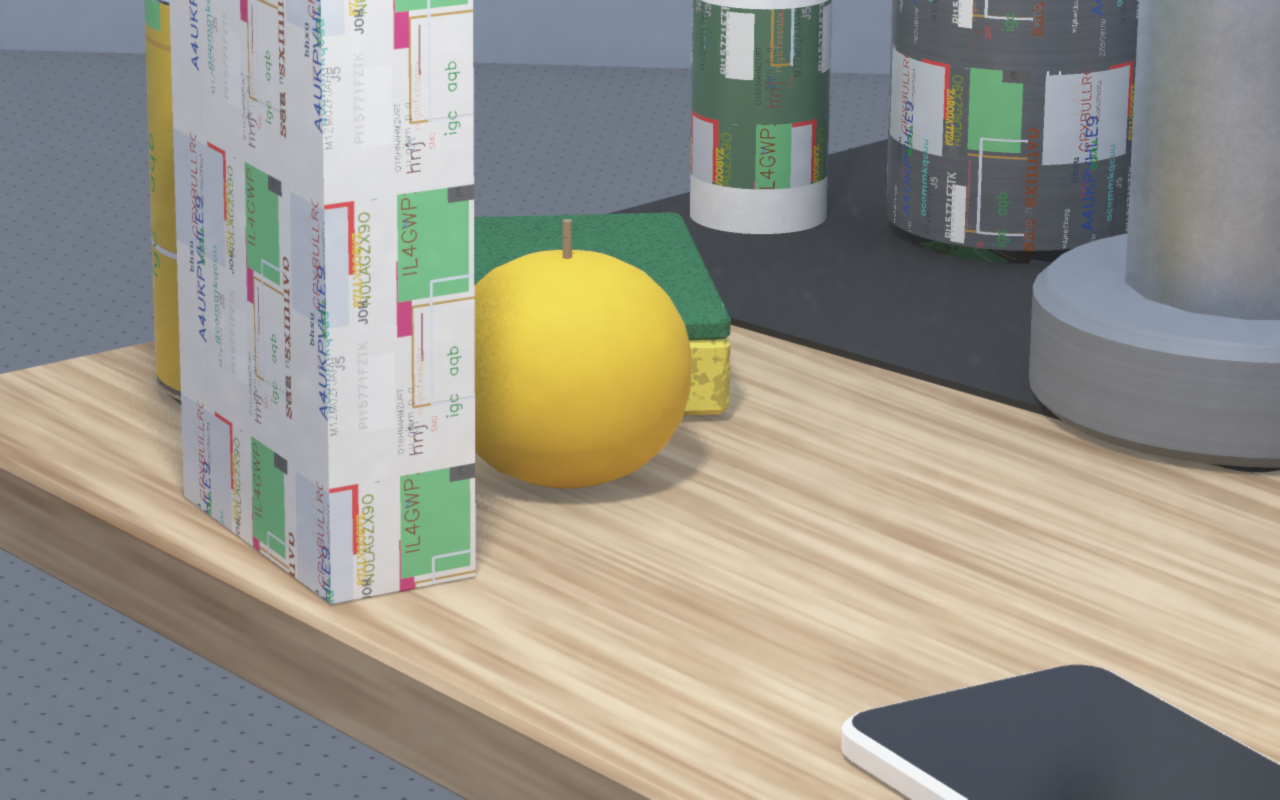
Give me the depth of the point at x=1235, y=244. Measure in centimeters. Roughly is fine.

107

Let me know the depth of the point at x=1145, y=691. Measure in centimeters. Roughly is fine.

90

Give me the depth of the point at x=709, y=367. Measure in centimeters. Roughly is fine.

110

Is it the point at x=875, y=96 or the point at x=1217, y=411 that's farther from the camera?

point at x=875, y=96

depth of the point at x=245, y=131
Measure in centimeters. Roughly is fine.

97

